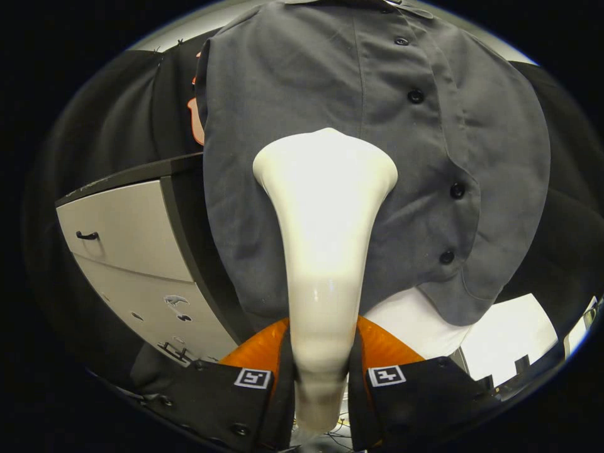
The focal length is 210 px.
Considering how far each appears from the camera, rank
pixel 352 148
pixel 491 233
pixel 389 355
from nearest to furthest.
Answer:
1. pixel 389 355
2. pixel 352 148
3. pixel 491 233

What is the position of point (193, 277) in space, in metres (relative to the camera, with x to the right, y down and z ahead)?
(-0.141, 0.072, 0.232)

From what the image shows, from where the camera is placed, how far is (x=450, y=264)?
167mm

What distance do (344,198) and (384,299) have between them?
5.70 inches

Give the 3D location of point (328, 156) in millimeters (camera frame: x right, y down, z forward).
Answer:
(17, -54, 129)

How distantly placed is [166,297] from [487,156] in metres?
0.490

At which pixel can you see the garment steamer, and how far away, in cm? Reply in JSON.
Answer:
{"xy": [324, 251], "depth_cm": 11.2}

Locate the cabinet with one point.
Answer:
[121, 251]

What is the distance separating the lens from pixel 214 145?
0.154m

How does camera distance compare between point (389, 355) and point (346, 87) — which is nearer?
point (389, 355)

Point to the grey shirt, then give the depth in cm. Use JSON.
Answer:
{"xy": [409, 143], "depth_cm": 14.5}

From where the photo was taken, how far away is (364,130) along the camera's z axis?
0.495 ft

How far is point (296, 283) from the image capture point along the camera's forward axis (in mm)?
113

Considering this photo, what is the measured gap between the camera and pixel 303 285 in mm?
110

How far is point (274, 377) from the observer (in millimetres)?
63

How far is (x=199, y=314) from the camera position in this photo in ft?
0.938

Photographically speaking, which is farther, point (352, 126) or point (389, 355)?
point (352, 126)

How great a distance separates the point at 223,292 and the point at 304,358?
0.741ft

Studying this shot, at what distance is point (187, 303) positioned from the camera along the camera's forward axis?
271 mm

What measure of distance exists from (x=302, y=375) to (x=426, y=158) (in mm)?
200
